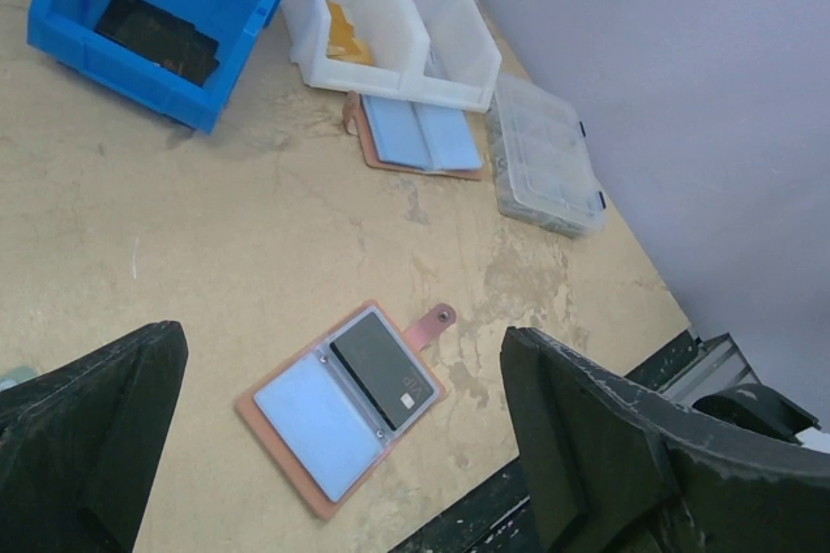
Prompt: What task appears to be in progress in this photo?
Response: Placing cards into a card holder.

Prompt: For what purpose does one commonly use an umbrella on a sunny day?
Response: To provide shade.

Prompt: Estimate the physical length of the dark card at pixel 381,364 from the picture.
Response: 3.3 inches

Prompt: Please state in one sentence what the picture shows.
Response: The picture shows a gripper above a tan work surface on which there are open card holders, plastic bins and a clear case.

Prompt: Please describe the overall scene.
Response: A gripper with two dark fingers is positioned above a worn, tan work surface. An open card holder with a brown cover and a dark card inside lies on the surface, and a second open holder lies farther back. A blue bin, a white divided bin and a clear plastic case are also on the surface, beside a pale wall.

